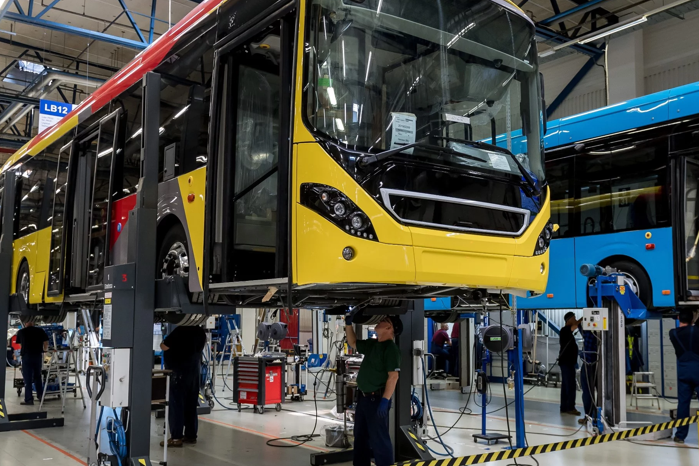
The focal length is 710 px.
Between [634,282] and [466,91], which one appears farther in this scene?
[634,282]

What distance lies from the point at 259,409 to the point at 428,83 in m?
8.35

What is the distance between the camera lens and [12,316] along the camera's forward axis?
14.3 meters

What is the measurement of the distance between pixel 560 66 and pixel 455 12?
14.2 m

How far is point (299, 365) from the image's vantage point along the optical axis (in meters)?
13.9

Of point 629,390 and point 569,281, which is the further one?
point 629,390

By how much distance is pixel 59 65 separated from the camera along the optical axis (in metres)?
18.2

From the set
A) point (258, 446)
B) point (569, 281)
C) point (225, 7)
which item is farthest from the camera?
point (569, 281)

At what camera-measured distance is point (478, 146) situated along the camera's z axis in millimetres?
5029

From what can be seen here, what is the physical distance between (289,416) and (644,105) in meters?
7.23

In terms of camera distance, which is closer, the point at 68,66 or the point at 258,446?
the point at 258,446

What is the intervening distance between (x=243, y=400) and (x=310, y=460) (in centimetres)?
508

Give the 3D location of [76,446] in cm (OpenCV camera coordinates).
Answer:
(-328, 258, 867)

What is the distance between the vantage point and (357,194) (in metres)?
4.39

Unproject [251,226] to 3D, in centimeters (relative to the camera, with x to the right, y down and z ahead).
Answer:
(-69, -5, 506)

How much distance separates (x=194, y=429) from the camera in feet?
28.8

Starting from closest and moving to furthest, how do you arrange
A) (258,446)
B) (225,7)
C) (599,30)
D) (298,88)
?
(298,88), (225,7), (258,446), (599,30)

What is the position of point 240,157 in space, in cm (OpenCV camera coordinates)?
(-80, -56, 528)

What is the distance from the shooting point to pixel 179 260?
602 centimetres

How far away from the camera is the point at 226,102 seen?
5.43 m

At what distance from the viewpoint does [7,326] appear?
1009cm

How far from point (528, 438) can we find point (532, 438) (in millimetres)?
51

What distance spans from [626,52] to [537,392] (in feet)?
26.6
